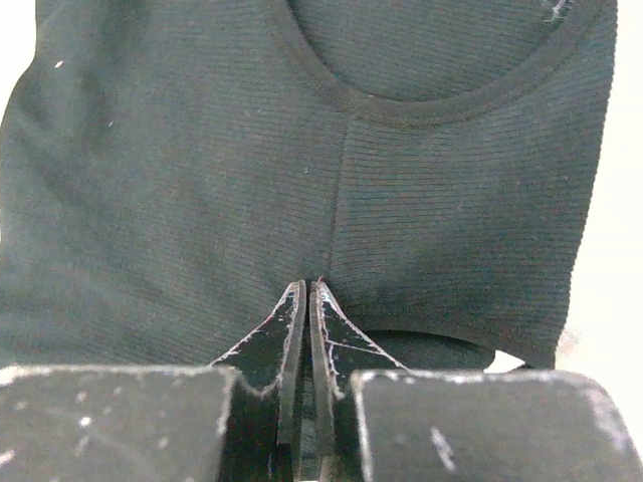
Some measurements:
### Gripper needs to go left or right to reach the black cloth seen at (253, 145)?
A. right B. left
B

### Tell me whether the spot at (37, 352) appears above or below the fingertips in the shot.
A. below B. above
A

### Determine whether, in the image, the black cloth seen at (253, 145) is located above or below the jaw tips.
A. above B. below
A

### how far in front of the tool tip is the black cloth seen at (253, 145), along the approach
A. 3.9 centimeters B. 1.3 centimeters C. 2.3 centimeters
A

